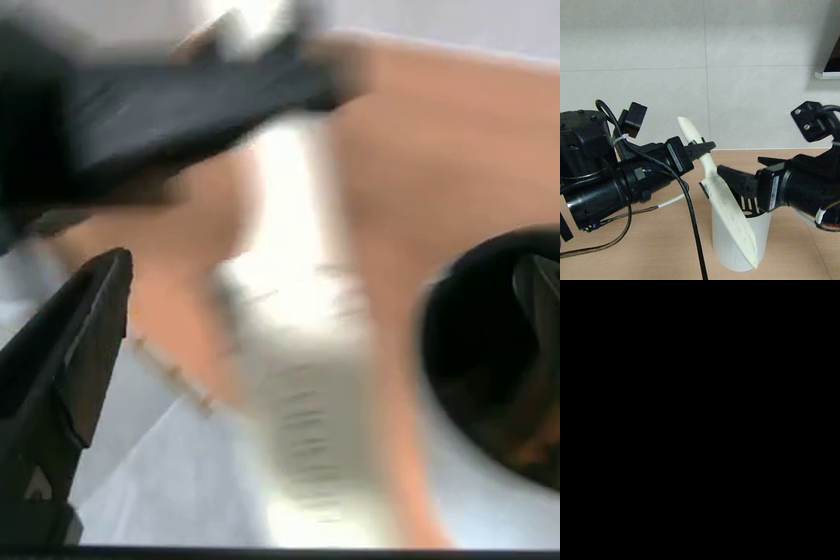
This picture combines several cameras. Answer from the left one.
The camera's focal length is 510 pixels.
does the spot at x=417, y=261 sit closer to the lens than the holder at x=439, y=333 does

no

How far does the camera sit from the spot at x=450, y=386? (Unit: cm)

22.9 centimetres

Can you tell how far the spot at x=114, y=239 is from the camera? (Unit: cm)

69.8 centimetres

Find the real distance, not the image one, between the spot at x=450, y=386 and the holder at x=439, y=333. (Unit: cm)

2.8 centimetres

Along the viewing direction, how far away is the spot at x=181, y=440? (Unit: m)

1.411 metres

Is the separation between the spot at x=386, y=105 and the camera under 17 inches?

no

